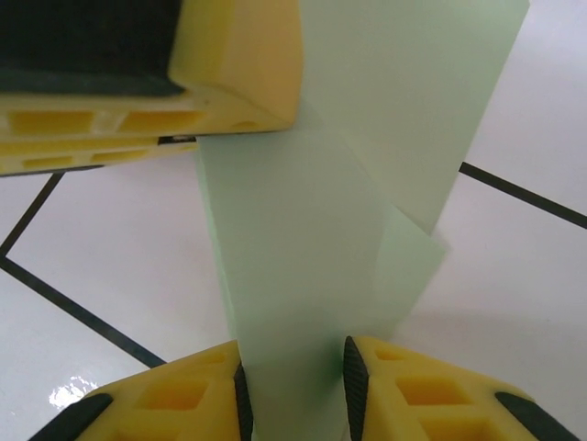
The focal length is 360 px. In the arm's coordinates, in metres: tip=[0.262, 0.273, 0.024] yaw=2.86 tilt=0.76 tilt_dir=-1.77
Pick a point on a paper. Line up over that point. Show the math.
Paper: at (294, 276)
Where the gripper would land: (304, 355)
Gap right in the picture ~ -0.003 m
Gap up in the picture ~ 0.023 m
Picture right, in the arm's axes = (cos(yaw), sin(yaw)) = (cos(2.86), sin(2.86)) = (-0.961, 0.278)
Picture up, in the arm's axes = (-sin(yaw), cos(yaw)) = (-0.278, -0.961)
Move = gap right * picture right + gap up * picture up = -0.003 * (-0.961, 0.278) + 0.023 * (-0.278, -0.961) = (-0.004, -0.023) m
Target = tip + move = (0.262, 0.273) + (-0.004, -0.023) = (0.258, 0.250) m
Distance to move = sqrt((-0.004)**2 + (-0.023)**2) = 0.023 m
Lined up before the move (within 0.02 m)? 0.023 >= 0.02, so no
